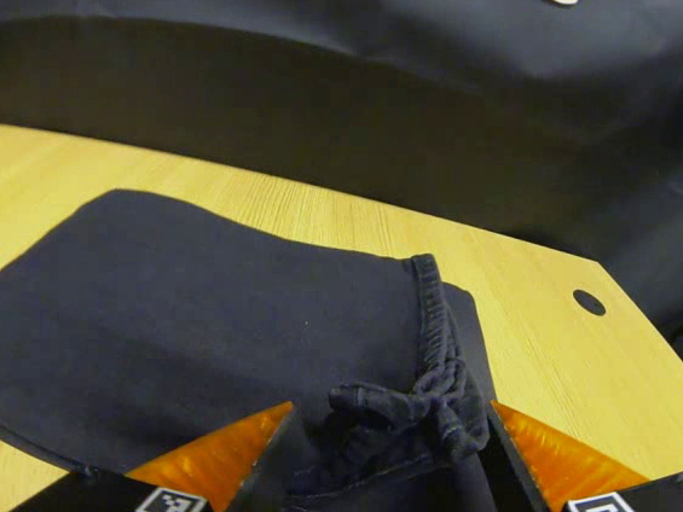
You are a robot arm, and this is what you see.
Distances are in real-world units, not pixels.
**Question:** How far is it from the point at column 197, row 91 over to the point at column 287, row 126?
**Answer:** 10.7 centimetres

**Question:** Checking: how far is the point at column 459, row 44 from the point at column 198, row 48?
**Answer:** 25.3 centimetres

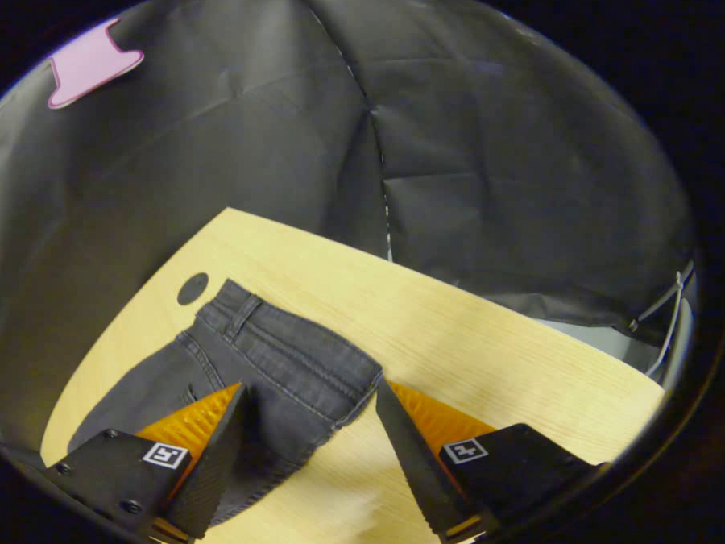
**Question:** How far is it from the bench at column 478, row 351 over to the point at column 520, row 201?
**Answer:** 61.8 centimetres

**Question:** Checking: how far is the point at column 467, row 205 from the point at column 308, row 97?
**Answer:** 48.9 centimetres

